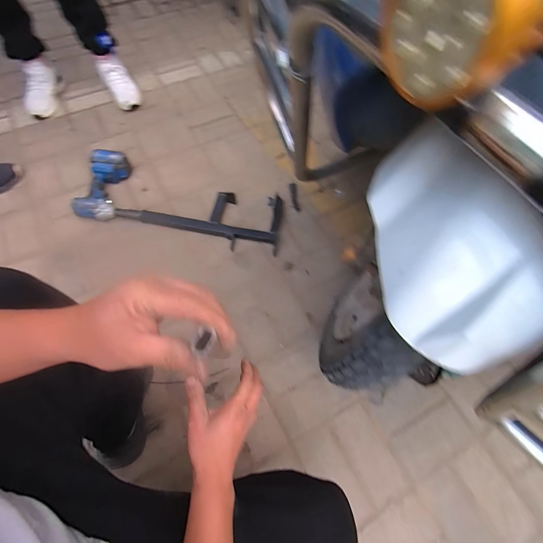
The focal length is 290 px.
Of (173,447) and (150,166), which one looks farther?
(150,166)

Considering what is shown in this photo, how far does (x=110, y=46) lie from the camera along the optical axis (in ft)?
3.494

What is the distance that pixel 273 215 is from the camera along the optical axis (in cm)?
93.6

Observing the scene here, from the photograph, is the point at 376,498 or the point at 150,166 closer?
the point at 376,498

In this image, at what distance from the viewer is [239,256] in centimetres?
87.6

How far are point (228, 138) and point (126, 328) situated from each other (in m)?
1.050

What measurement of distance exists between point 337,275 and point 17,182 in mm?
1090

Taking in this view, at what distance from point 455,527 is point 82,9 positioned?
184.1 cm

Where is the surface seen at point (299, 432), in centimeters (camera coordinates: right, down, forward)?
(6.4, 37.3, 67.0)

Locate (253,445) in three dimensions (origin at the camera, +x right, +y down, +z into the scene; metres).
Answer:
(-0.041, 0.394, 0.657)

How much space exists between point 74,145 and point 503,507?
5.252 feet

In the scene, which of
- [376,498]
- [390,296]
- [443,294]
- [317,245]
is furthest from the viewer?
[317,245]

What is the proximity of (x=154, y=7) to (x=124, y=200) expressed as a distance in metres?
1.308

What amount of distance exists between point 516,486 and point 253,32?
1.064 metres

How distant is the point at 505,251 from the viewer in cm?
28.3

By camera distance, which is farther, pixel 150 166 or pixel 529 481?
pixel 150 166

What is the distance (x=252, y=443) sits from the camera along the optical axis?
659 millimetres

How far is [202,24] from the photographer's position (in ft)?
4.790

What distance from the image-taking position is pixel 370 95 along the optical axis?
49.8 cm

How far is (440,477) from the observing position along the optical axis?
650mm

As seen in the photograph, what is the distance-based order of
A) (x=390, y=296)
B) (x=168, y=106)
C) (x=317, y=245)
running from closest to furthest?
(x=390, y=296)
(x=317, y=245)
(x=168, y=106)

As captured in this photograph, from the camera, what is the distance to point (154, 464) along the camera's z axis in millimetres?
640

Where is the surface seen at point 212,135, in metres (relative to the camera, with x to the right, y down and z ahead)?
(-0.228, -0.520, 1.110)
